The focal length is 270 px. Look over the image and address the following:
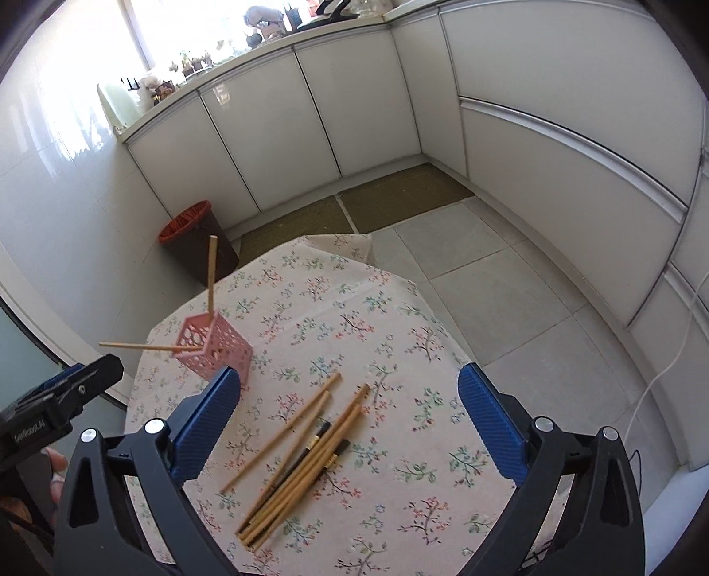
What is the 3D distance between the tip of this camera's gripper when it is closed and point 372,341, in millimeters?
239

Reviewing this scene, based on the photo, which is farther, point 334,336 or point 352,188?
point 352,188

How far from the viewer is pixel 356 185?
123.8 centimetres

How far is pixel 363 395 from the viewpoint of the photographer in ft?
1.035

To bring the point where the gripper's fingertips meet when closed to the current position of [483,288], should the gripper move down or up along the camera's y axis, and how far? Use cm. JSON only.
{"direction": "up", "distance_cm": 4.8}

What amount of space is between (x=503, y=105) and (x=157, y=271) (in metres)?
1.263

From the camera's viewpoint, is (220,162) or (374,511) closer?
(374,511)

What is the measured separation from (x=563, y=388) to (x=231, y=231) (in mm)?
1394

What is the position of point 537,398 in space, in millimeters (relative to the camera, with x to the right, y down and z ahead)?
(397, 225, 446)

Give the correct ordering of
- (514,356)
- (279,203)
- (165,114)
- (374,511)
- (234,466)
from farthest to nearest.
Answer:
(279,203), (165,114), (514,356), (234,466), (374,511)

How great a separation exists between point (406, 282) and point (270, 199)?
93.7 cm

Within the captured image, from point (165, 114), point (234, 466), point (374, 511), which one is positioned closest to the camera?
point (374, 511)

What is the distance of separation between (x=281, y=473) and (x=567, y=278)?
2.657 ft

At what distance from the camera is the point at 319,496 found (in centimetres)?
24.2

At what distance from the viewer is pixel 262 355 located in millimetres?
404

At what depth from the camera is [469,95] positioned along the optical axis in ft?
1.945

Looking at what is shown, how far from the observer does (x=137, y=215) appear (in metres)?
0.807

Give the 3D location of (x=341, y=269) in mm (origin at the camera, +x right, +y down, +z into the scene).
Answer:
(-14, -40, 479)

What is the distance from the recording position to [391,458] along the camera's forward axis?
255 mm

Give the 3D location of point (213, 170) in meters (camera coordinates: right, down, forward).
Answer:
(-0.581, -0.519, 0.978)

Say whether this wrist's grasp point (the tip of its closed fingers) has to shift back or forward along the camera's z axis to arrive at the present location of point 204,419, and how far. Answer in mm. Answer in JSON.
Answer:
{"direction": "back", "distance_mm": 53}

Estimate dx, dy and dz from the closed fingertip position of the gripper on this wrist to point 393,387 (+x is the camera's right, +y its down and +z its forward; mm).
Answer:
(52, 78, 182)

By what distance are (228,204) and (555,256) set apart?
4.178ft

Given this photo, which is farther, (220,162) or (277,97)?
(220,162)

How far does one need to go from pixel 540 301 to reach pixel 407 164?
921 millimetres

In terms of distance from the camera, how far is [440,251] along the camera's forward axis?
31.77 inches

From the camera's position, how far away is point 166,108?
2.352 ft
